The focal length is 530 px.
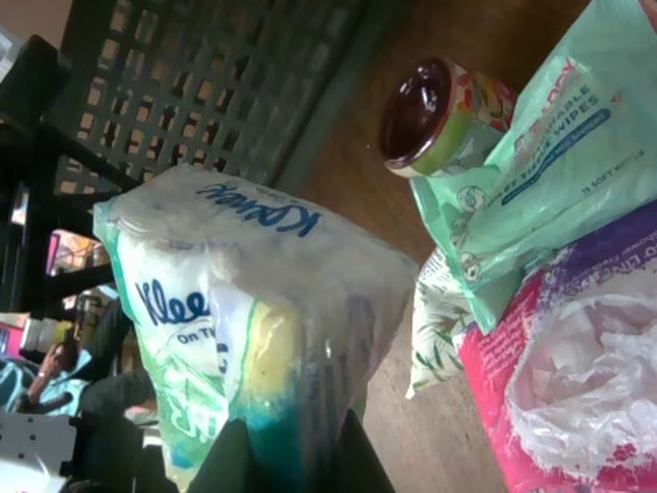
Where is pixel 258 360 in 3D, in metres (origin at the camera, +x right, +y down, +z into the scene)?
(-0.010, 0.017, 0.077)

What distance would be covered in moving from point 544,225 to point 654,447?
7.9cm

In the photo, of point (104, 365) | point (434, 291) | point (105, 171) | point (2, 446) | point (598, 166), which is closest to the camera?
point (598, 166)

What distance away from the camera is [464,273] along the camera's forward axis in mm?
234

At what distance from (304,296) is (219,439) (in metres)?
0.025

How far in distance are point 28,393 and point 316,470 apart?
2.128 metres

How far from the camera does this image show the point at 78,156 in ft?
1.135

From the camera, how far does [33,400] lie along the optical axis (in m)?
1.766

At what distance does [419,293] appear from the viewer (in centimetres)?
29.6

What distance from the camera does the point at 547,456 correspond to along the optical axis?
193mm

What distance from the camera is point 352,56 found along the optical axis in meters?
0.539

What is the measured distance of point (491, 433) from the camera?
0.227 meters

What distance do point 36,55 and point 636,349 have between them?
0.294m

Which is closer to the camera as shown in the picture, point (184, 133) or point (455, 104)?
point (455, 104)

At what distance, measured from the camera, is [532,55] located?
34.8cm

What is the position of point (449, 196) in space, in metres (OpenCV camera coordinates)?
(0.058, -0.024, 0.263)

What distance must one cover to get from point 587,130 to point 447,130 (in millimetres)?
85

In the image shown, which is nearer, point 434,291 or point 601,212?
point 601,212

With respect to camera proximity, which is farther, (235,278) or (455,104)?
(455,104)

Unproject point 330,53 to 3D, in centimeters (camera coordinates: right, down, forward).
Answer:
(0.2, -19.2, 52.9)

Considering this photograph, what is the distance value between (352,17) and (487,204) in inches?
13.81

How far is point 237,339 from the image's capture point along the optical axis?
0.081 m

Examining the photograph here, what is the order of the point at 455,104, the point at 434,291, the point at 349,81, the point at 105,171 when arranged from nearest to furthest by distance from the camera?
the point at 455,104, the point at 434,291, the point at 105,171, the point at 349,81
